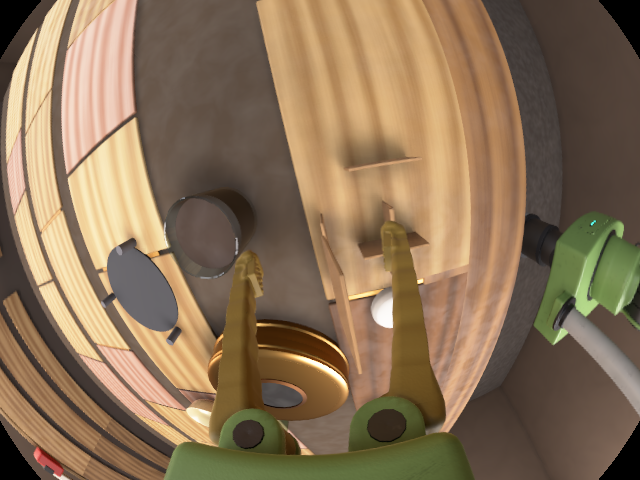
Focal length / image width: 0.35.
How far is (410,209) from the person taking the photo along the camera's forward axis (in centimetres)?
26.3

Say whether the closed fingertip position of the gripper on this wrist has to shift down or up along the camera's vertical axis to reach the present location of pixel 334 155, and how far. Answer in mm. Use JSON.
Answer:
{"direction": "up", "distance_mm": 105}

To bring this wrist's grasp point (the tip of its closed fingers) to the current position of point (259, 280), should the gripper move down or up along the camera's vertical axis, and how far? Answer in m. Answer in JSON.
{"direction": "down", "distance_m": 0.019}

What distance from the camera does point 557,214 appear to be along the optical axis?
100.8 cm

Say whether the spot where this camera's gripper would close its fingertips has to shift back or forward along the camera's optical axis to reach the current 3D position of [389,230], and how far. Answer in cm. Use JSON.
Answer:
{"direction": "back", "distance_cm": 2.3}

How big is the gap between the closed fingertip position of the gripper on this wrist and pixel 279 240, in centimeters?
12.3

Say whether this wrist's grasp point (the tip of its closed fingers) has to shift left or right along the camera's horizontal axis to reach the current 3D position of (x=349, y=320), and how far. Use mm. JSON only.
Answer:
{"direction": "right", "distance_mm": 18}

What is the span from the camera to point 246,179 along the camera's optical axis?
25.7cm

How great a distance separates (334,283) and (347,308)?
43 millimetres

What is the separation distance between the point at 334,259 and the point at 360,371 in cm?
9.4

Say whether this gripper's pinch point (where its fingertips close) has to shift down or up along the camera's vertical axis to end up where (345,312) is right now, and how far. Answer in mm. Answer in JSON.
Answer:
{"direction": "down", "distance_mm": 39}

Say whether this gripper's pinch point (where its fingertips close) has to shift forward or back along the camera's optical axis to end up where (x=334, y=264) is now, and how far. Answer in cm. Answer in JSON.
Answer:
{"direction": "back", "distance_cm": 3.9}

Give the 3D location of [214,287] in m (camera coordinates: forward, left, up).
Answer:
(0.311, 0.163, -0.073)

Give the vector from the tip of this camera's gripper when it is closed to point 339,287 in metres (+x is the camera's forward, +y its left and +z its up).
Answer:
(-0.038, -0.012, -0.022)

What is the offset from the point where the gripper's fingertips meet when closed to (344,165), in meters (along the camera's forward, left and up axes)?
(0.072, -0.028, 0.094)

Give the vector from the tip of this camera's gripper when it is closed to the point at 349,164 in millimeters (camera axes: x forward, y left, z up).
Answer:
(72, -34, 95)

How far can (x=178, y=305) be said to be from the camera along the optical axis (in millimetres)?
318

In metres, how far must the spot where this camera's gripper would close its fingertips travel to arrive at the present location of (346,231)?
0.107

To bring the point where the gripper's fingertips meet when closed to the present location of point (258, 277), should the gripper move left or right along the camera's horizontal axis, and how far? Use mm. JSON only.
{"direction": "left", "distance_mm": 43}
